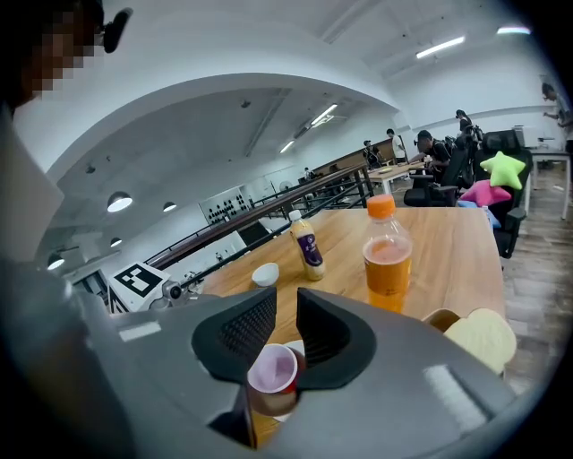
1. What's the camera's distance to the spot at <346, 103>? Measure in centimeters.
373.1cm
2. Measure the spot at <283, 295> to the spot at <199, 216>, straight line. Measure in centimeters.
702.4cm
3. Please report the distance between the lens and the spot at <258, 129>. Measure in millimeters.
4436mm
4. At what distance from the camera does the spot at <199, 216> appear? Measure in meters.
5.970m
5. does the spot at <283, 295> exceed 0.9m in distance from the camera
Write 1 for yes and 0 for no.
0
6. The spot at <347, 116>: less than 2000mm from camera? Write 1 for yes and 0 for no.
0
